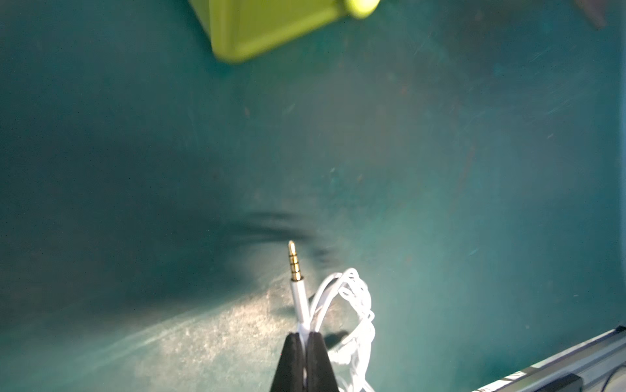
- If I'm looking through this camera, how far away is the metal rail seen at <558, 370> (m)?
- 0.296 m
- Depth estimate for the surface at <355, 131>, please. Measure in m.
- 0.178 m
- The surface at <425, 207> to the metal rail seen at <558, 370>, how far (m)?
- 0.323 m
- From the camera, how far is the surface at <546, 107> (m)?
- 0.273 m
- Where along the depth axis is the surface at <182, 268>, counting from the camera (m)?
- 0.137 m
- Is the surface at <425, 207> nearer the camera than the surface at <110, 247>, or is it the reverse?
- the surface at <110, 247>
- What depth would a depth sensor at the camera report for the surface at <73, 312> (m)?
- 0.119 m
